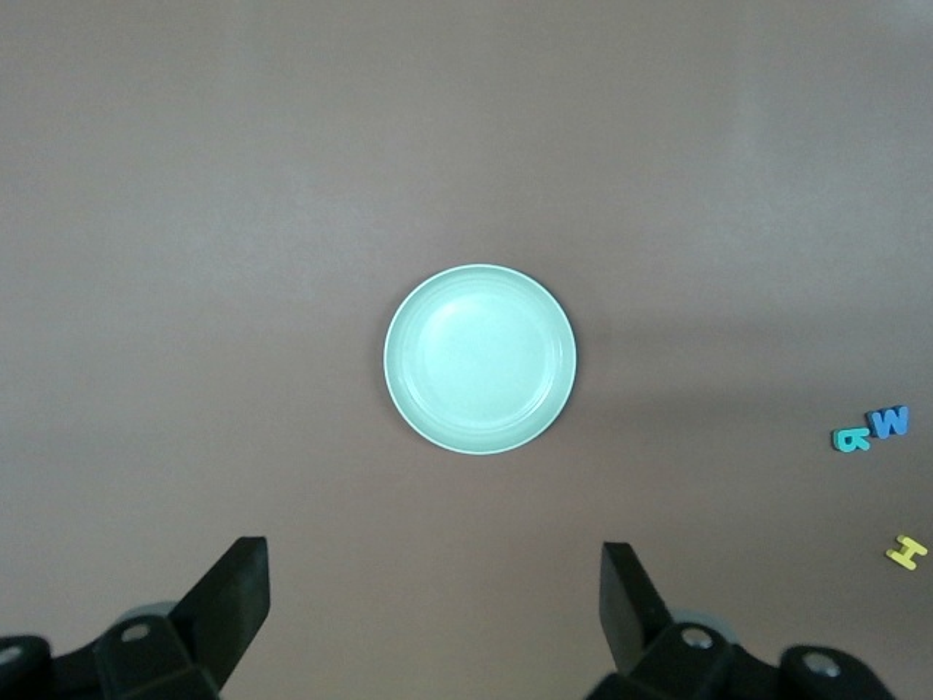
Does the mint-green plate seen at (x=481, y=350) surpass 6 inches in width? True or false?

True

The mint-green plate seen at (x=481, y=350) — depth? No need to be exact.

61 centimetres

